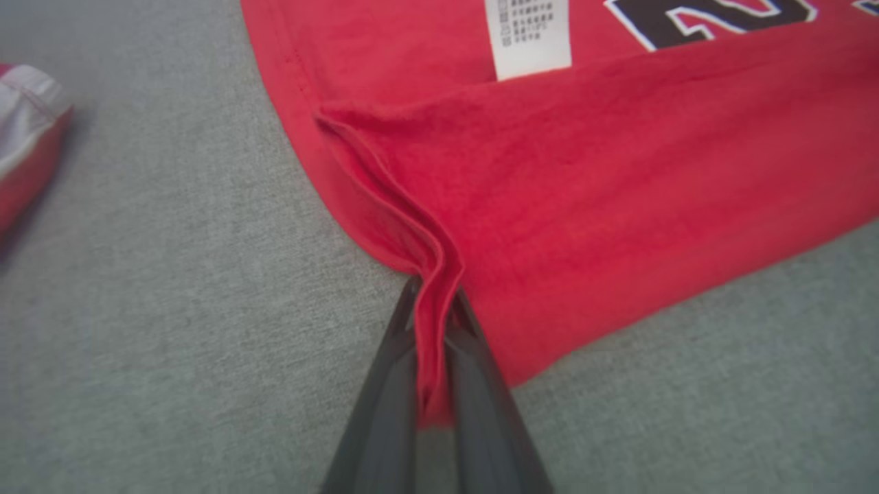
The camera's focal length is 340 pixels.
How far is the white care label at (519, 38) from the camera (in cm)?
10.3
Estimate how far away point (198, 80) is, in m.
0.14
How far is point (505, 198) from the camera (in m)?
0.10
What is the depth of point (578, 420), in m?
0.09
